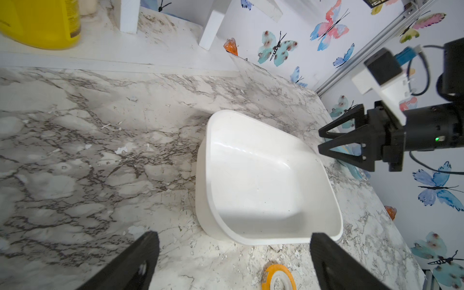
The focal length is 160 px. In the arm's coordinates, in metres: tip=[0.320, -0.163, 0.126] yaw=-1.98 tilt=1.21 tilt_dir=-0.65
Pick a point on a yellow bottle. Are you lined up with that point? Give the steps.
Yellow bottle: at (42, 23)
Going straight down, the gripper lands at: (175, 260)
Error right in the picture ≈ -0.186 m
Error up in the picture ≈ 0.169 m
Picture right, in the arm's axes = (cos(yaw), sin(yaw)) = (cos(-1.98), sin(-1.98)) = (-0.398, -0.917)
Picture up, in the arm's axes = (-sin(yaw), cos(yaw)) = (0.917, -0.398)
Move = error right × picture right + error up × picture up = -0.186 × (-0.398, -0.917) + 0.169 × (0.917, -0.398) = (0.229, 0.103) m
Goal = tip + move = (0.320, -0.163) + (0.229, 0.103) = (0.549, -0.060) m
Length of the move = √(0.229² + 0.103²) = 0.251 m
Lined up (within 0.02 m)? 0.251 ≥ 0.02, so no
